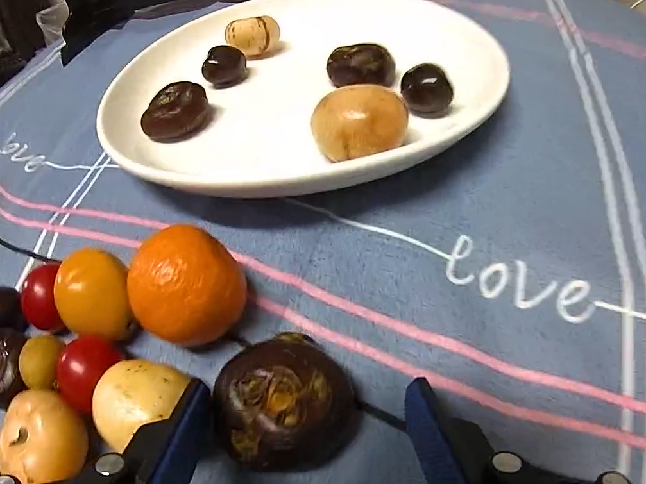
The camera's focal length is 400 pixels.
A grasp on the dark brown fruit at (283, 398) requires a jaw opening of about 4.4 cm.
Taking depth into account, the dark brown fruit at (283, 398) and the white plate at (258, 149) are 13.7 cm apart.
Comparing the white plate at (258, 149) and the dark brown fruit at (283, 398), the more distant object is the white plate.
